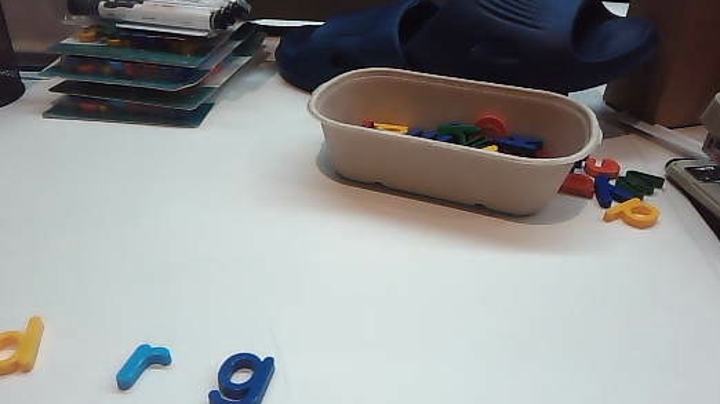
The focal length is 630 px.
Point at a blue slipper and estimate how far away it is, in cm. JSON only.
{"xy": [517, 28], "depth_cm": 46.5}
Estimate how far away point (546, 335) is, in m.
0.316
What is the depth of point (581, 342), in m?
0.311
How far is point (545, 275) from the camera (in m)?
0.356
